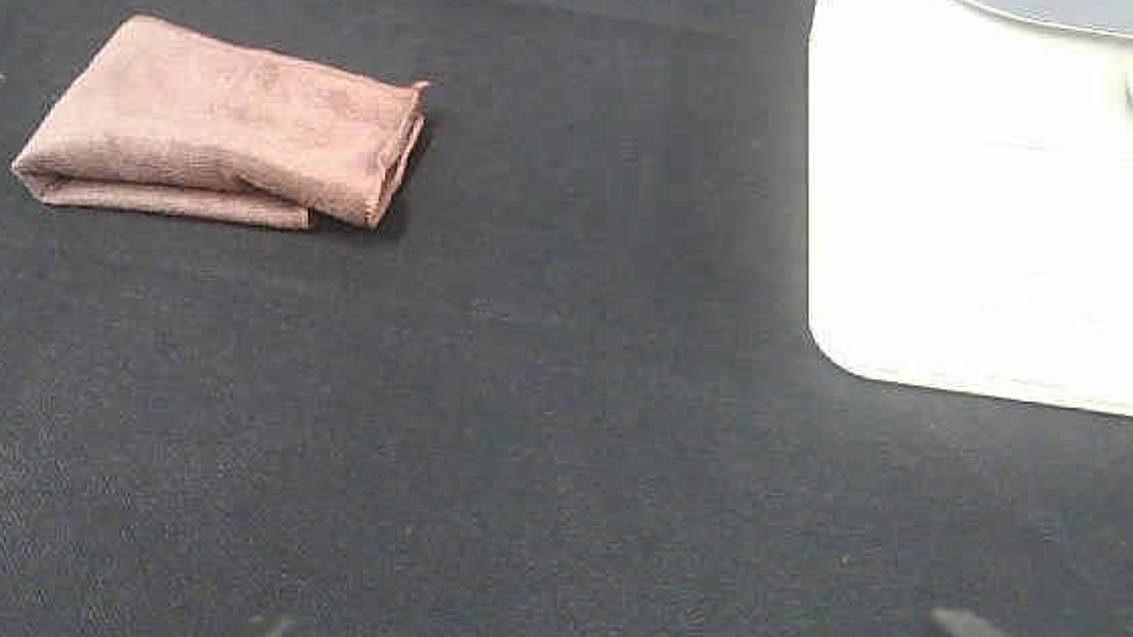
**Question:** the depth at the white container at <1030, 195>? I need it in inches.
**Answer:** roughly 13.4 inches

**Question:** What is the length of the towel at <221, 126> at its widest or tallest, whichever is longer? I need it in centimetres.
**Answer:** roughly 15.2 centimetres

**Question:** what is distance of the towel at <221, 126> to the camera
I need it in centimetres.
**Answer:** roughly 43.4 centimetres

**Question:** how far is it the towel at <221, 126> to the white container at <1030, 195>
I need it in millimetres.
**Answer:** roughly 323 millimetres

